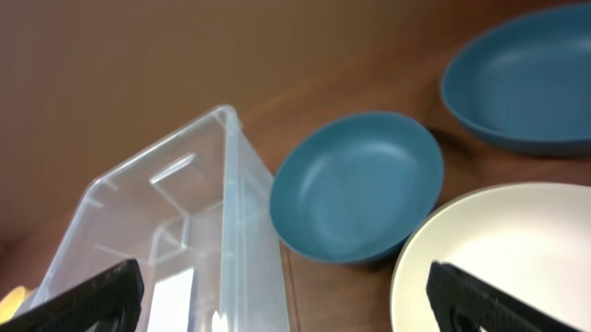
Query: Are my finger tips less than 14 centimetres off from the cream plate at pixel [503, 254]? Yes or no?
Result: no
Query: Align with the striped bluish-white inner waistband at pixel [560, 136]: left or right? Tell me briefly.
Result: No striped bluish-white inner waistband in view, so I can't say.
